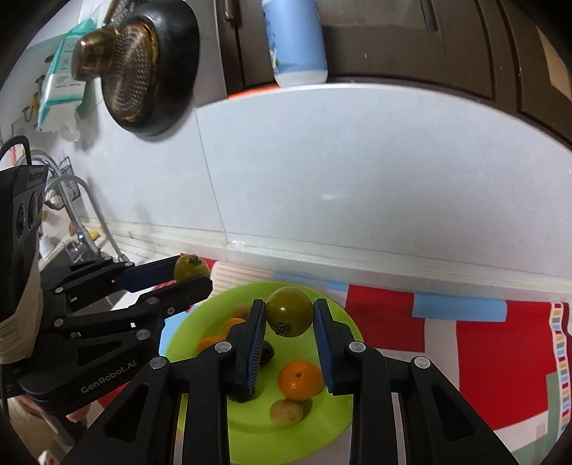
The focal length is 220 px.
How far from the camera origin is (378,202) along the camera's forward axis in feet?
0.699

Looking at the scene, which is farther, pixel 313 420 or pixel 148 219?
pixel 148 219

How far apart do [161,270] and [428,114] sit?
0.257 metres

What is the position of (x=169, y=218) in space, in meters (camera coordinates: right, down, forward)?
(-0.216, -0.050, 0.353)

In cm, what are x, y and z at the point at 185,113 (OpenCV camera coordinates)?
(-13.2, -16.8, 21.9)

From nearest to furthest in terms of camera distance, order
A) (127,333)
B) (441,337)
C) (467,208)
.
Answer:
(127,333) → (467,208) → (441,337)

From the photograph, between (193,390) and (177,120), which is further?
(177,120)

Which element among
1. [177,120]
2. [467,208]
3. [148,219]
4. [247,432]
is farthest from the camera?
[148,219]

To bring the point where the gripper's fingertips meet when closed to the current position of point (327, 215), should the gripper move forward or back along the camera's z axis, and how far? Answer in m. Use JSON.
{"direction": "forward", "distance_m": 0.116}

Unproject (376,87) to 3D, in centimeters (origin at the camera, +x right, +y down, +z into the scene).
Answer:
(7.7, -14.0, 14.6)

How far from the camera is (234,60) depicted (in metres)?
0.215

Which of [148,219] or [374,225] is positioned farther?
[148,219]

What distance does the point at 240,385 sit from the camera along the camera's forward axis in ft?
0.203

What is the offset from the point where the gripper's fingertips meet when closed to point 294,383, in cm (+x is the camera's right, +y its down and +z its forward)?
(0.3, 7.9, 3.0)

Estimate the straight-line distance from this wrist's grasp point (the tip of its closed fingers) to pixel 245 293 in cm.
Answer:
15.6

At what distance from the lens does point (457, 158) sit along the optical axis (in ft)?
0.498

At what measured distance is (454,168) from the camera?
0.158m

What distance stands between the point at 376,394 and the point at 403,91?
0.213m

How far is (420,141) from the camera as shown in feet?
0.523

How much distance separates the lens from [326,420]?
0.466ft

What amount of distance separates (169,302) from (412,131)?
9.10 inches

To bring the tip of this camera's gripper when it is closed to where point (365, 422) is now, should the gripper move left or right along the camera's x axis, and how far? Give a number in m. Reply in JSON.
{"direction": "right", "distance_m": 0.019}

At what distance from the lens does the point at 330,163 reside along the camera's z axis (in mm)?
207

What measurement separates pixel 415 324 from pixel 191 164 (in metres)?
0.353

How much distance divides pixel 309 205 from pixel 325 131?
8.7 centimetres

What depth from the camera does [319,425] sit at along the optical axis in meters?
0.140

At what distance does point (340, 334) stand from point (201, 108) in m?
0.268
